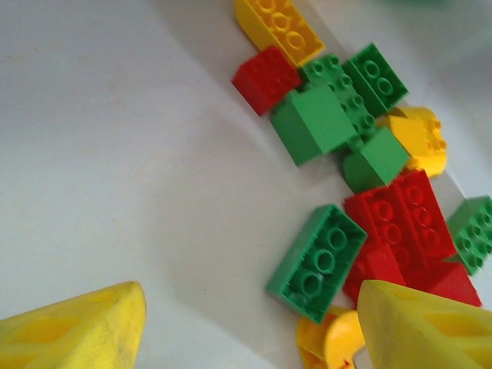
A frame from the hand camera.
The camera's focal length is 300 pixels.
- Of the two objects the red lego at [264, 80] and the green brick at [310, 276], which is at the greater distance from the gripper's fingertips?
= red lego
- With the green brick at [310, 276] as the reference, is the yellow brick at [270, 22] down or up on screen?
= up
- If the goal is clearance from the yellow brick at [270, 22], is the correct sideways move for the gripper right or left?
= left
